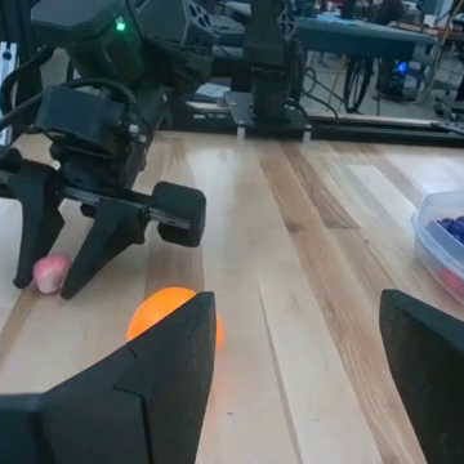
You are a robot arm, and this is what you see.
**Question:** Does reaching the small pink ball near column 53, row 266 mean moving the hand left or right?
**Answer:** left

**Question:** Gripper aimed at the orange near column 168, row 295, within 4 cm? (Y/N)
**Answer:** N

**Question:** Is the small pink ball near column 53, row 266 still farther away than 7.5 cm along the line the tool tip is pointing? (Y/N)
**Answer:** Y

